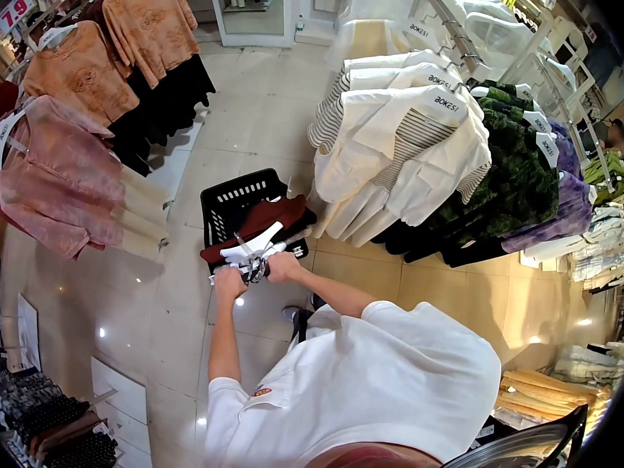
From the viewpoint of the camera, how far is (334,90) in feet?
1.501

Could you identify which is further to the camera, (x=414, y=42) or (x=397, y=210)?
(x=397, y=210)

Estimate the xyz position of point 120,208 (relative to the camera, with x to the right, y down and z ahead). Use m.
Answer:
(-0.846, -0.099, 0.809)

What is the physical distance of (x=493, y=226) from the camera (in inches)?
27.91

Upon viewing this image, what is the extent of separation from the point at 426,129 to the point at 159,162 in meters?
1.742

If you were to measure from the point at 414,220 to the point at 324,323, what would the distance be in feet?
1.383

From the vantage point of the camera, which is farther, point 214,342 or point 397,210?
point 397,210

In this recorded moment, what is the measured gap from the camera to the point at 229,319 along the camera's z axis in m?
0.504

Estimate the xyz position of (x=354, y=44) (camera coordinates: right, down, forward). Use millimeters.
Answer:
(132, -523, 507)

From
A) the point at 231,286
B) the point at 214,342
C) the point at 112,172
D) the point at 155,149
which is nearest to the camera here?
the point at 214,342

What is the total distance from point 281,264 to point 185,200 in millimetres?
1191

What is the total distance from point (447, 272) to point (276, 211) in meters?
1.419

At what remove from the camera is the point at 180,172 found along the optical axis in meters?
1.493

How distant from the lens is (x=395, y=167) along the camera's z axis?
1.923 ft

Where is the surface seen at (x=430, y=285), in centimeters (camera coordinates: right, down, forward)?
(86.5, 38.2, 157.5)

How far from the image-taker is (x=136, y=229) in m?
1.019

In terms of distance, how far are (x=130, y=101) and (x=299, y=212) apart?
0.982 metres

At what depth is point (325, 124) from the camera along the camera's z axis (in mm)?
490

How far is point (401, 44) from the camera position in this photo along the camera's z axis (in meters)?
0.470

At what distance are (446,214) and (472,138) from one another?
506mm

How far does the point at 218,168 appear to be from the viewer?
1.538m

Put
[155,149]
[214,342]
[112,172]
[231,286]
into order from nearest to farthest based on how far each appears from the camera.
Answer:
1. [214,342]
2. [231,286]
3. [112,172]
4. [155,149]
